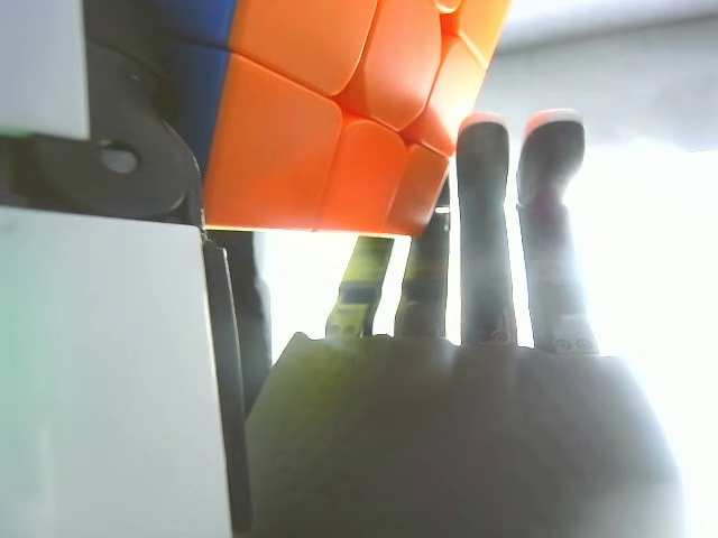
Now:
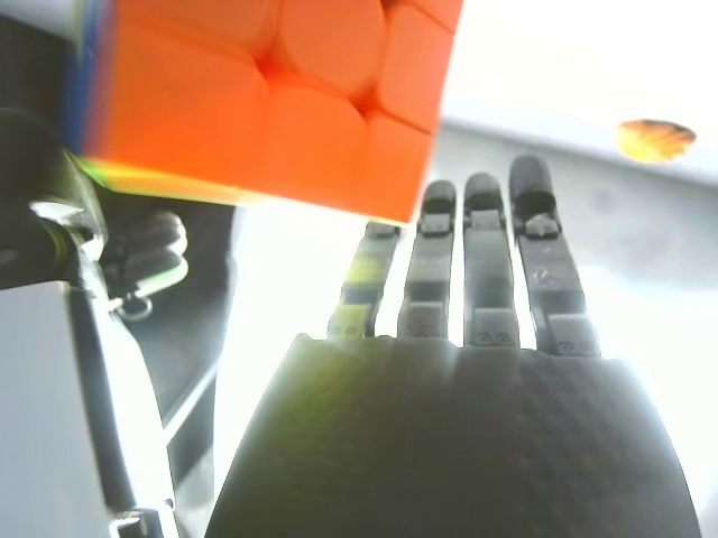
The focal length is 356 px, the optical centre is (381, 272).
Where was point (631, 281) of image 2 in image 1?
[679, 140]
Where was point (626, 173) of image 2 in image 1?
[632, 33]
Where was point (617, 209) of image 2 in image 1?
[635, 72]
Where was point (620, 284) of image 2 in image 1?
[668, 146]
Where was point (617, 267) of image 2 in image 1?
[658, 130]
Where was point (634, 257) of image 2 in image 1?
[673, 113]
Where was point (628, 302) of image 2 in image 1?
[684, 162]
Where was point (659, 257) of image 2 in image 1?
[701, 102]
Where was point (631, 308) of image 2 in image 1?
[689, 168]
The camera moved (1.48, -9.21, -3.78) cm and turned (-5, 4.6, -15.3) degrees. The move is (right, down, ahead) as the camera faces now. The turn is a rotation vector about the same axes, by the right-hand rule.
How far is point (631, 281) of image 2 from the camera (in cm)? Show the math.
Same point in image 1: (679, 140)
Lens distortion: too large to triangulate
Depth ≈ 38.6 cm
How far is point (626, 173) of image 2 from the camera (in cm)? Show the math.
Same point in image 1: (632, 33)
Lens distortion: too large to triangulate
Depth ≈ 39.1 cm
